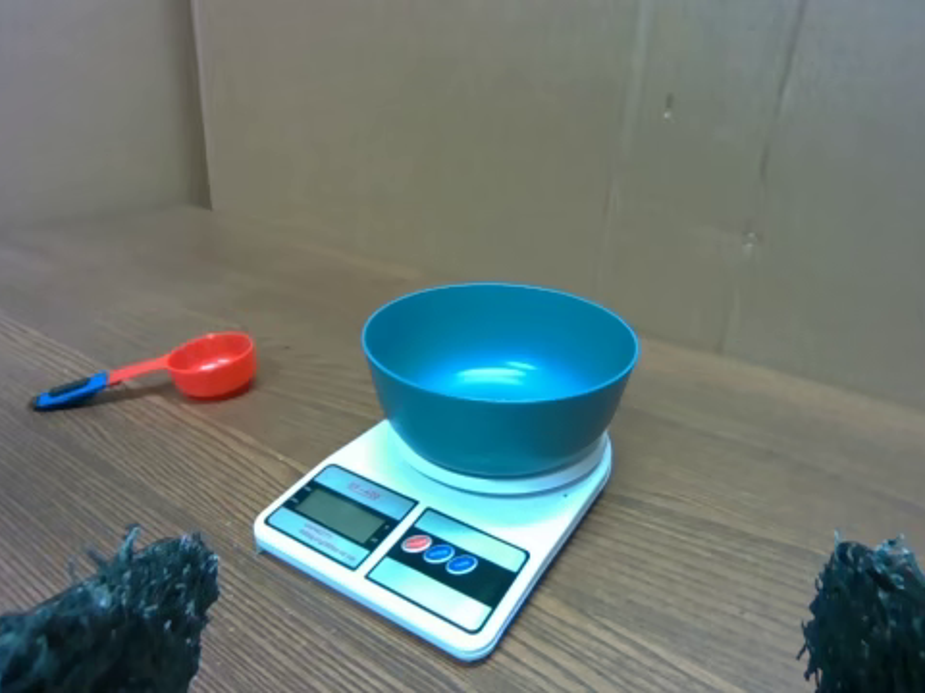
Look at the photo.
Relative to the gripper, how far over to the left or right is the display located at (326, 509), in centimeters? left 11.1
Suppose you drive the end effector forward by 8.4 cm. Would you still come up short of the white scale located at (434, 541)? yes
Find: distance between gripper tips and the blue bowl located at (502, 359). (Unit: centimeters) Just the number. 36.7
sideways move needed to align with the white scale, in centimeters? left 4.7
